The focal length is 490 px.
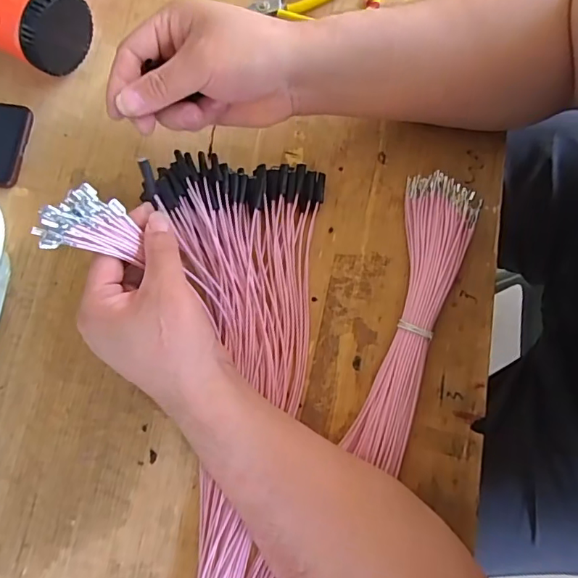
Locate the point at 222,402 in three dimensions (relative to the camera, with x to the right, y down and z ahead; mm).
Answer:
(-40, 67, 297)

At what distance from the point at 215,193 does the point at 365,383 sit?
0.192m

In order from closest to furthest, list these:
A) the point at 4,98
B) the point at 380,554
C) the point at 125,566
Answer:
the point at 380,554 → the point at 125,566 → the point at 4,98

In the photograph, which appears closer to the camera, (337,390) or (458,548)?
(458,548)

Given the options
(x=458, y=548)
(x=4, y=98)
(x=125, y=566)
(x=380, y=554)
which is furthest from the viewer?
(x=4, y=98)

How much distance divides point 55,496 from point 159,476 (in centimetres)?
8.0

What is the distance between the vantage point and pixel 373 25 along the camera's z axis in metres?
0.339

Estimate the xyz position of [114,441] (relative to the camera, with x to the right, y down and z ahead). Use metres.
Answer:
(-0.136, 0.118, 0.383)

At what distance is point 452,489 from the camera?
0.374 metres

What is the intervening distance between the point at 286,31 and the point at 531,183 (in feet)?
1.005

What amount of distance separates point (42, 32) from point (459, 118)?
1.134ft

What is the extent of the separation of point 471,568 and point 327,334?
0.180m

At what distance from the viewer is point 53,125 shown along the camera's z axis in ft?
1.418

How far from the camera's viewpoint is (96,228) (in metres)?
0.309

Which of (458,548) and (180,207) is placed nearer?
(458,548)

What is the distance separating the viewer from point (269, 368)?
0.381 m

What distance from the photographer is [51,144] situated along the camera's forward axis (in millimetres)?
429

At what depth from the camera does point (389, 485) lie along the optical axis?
0.328 metres

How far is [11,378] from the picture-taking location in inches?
15.39

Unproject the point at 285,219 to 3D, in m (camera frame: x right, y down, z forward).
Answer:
(-0.003, -0.058, 0.404)

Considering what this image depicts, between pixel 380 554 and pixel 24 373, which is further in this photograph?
pixel 24 373

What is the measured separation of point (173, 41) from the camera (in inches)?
12.76

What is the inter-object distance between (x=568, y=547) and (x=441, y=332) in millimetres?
229
